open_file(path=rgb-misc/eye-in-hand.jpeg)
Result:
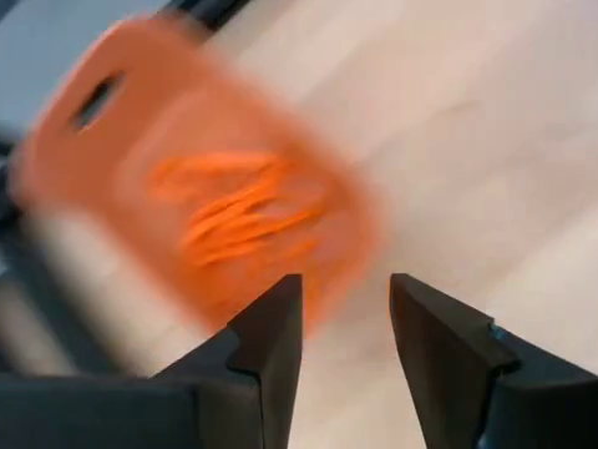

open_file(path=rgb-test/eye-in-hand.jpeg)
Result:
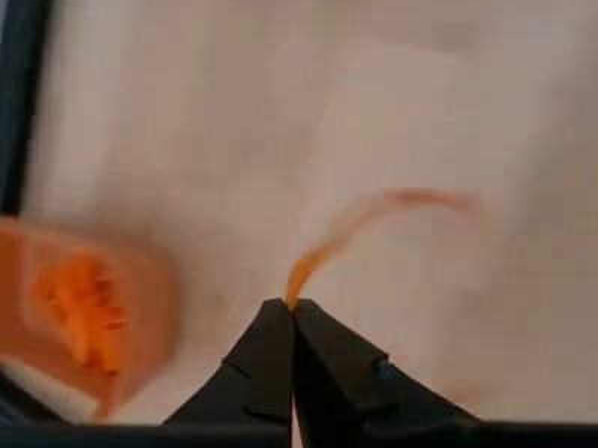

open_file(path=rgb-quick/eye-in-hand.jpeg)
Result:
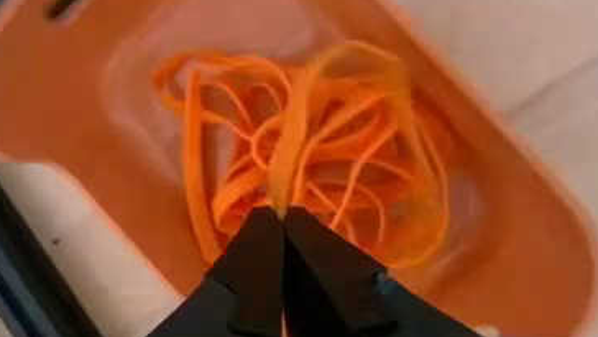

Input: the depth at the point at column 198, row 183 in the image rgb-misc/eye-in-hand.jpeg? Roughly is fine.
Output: It's roughly 23 cm from the lens.
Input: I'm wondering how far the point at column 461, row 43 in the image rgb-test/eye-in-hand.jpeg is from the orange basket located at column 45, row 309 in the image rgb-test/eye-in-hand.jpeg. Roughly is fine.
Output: ~30 cm
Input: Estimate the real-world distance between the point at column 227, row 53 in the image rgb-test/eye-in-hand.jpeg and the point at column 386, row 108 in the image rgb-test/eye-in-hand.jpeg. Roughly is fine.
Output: 9 cm
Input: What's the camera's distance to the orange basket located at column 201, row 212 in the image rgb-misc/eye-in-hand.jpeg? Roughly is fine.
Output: Approximately 22 cm.
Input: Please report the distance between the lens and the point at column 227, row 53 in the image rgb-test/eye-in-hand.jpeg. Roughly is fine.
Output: I'd say 27 cm.
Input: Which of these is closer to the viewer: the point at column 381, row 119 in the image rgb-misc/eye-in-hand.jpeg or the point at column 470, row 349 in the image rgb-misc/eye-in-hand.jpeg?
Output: The point at column 470, row 349 in the image rgb-misc/eye-in-hand.jpeg is nearer the lens.
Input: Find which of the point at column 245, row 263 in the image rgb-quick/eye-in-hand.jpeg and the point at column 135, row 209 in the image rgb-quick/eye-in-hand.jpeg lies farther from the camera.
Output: I think the point at column 135, row 209 in the image rgb-quick/eye-in-hand.jpeg.
